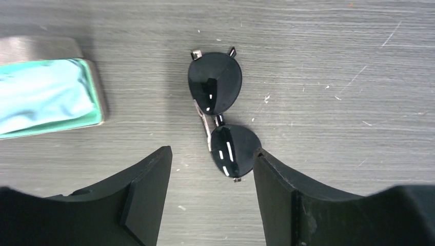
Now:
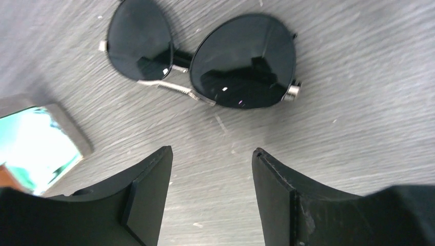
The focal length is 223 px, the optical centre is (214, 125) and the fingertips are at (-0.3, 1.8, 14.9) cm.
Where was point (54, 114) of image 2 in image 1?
[91, 72]
